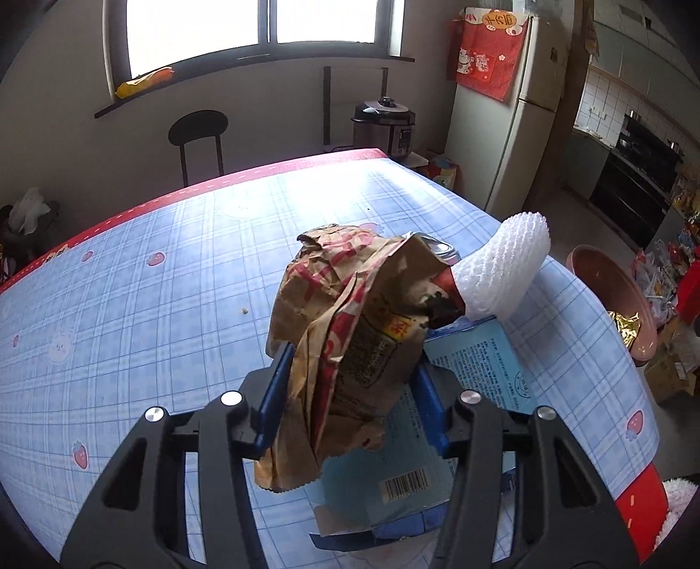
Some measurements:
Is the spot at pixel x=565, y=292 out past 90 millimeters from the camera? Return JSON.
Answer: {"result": true}
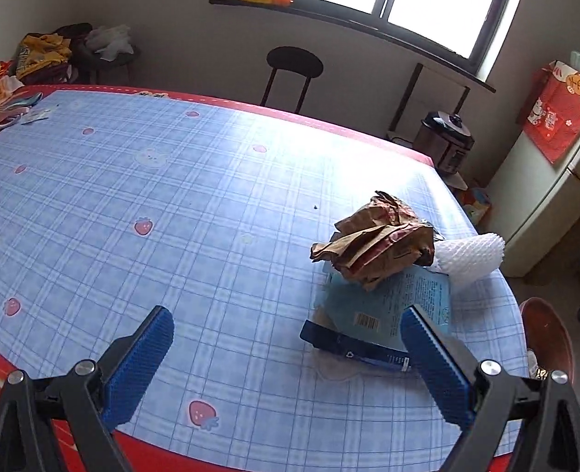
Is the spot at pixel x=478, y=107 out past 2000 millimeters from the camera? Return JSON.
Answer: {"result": false}
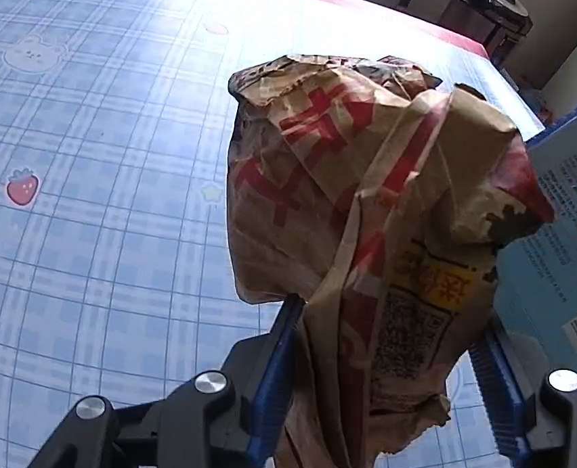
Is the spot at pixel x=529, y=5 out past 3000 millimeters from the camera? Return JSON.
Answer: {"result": false}
